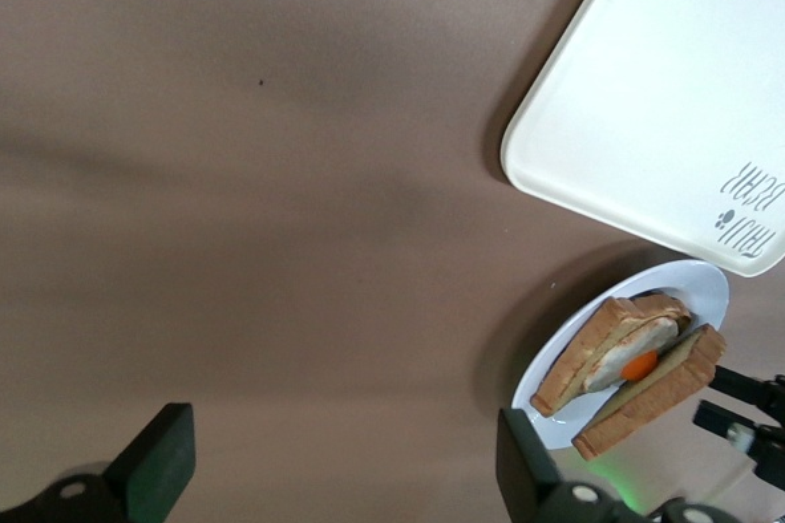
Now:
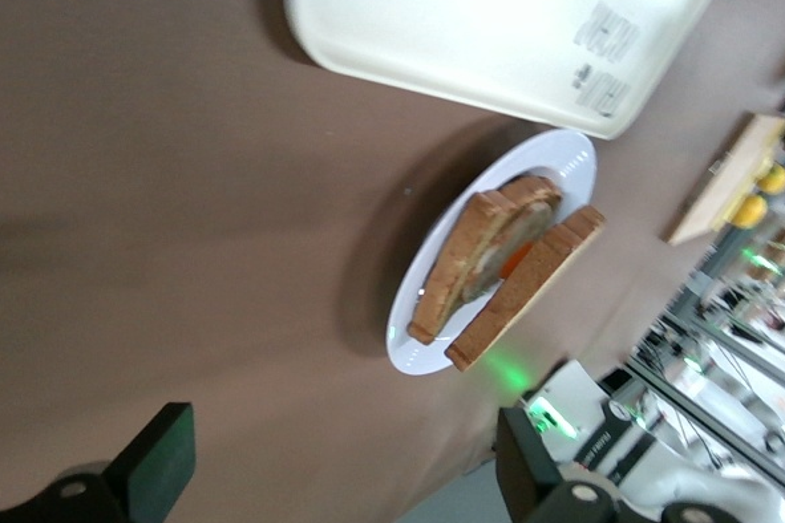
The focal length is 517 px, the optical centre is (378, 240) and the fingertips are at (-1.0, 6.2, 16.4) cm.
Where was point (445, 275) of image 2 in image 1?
[572, 360]
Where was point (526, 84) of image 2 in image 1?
[671, 218]
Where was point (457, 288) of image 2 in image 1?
[581, 374]
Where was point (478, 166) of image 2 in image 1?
[617, 277]
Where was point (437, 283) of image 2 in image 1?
[565, 365]
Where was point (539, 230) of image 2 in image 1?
[664, 343]
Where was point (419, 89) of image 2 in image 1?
[580, 211]
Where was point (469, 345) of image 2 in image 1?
[597, 440]
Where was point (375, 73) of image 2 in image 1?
[550, 196]
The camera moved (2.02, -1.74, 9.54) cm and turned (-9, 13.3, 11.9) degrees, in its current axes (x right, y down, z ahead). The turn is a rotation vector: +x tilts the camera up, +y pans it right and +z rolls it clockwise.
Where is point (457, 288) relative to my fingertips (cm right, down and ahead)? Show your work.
Match in image 1: (581, 374)
Lens distortion: small
With the camera's turn undone = (581, 374) rotated by (9, -13.3, -11.9) degrees = (463, 256)
Shift in y = 256 - 288 = -32 px
Pixels from centre = 256 - 240 = 16 px
Depth = (focal length * move down - pixels from centre * move ahead) / shift = (517 * (-1.74) - 16 * 9.54) / (-32) = (-899.58 - 152.64) / (-32) = -1052.22 / (-32) = 32.9 cm
Right of the camera = (x - centre x) * depth / focal length = (457 - 378) * 32.9 / 517 = 5.0 cm
Down from the camera = (y - centre y) * depth / focal length = (288 - 240) * 32.9 / 517 = 3.1 cm
From the fingertips = (right, down, depth) - fingertips = (5.0, 3.1, 32.9) - (-1.0, 6.2, 16.4) = (6.0, -3.1, 16.5) cm
Would closing now pinch that exact spot? no
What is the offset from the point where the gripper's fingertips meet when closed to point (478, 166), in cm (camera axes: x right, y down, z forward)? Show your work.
Match in image 1: (617, 277)
Lens distortion: small
With the camera's turn undone = (617, 277) rotated by (9, -13.3, -11.9) degrees = (479, 161)
Shift in y = 161 - 166 = -5 px, too small to triangulate
Depth by eye: about 35.5 cm
Right of the camera = (x - centre x) * depth / focal length = (478 - 378) * 35.5 / 517 = 6.9 cm
Down from the camera = (y - centre y) * depth / focal length = (166 - 240) * 35.5 / 517 = -5.1 cm
From the fingertips = (right, down, depth) - fingertips = (6.9, -5.1, 35.5) - (-1.0, 6.2, 16.4) = (7.9, -11.3, 19.1) cm
Would closing now pinch that exact spot? no
